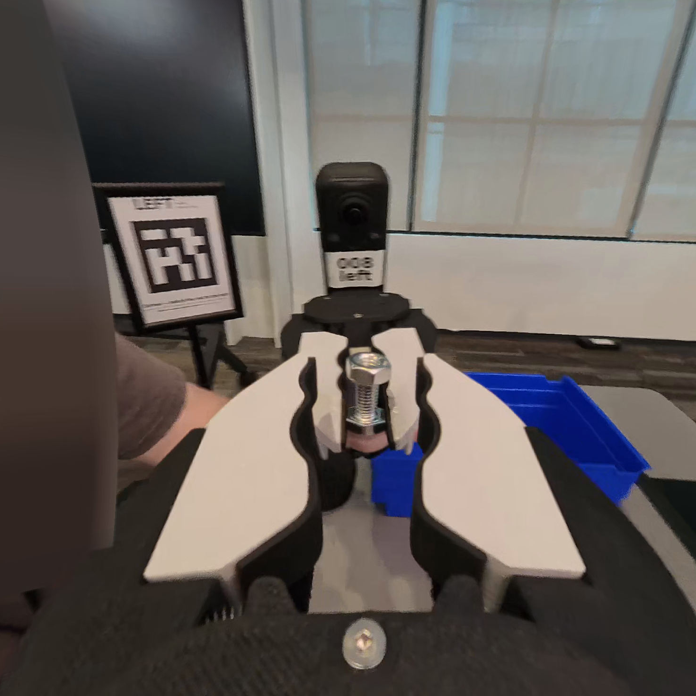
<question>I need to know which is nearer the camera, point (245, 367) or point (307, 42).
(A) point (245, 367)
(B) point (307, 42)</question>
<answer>A</answer>
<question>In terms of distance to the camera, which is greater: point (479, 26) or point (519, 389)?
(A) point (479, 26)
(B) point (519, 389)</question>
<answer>A</answer>
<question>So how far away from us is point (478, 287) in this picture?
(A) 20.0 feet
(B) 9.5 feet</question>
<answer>B</answer>
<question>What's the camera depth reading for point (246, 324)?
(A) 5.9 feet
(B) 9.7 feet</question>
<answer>B</answer>
